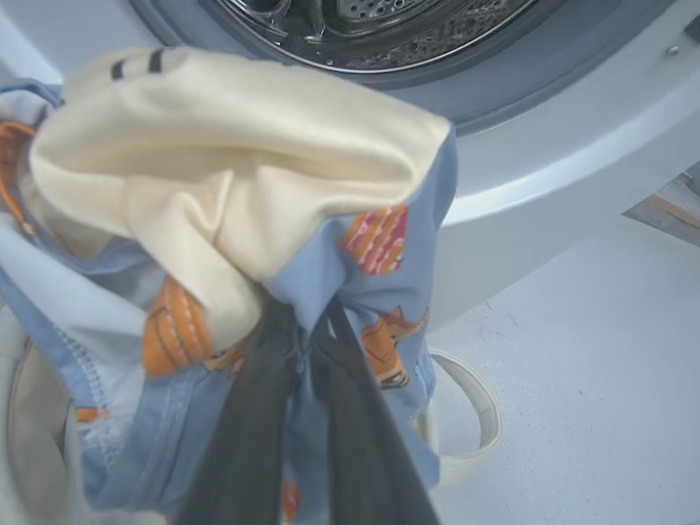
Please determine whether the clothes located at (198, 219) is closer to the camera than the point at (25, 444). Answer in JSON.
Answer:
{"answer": true}
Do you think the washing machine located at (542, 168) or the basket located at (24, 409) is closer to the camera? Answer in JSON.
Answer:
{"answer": "basket"}
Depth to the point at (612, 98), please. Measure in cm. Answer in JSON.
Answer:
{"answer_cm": 26.1}
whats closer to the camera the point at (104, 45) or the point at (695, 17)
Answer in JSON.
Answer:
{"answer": "point at (104, 45)"}
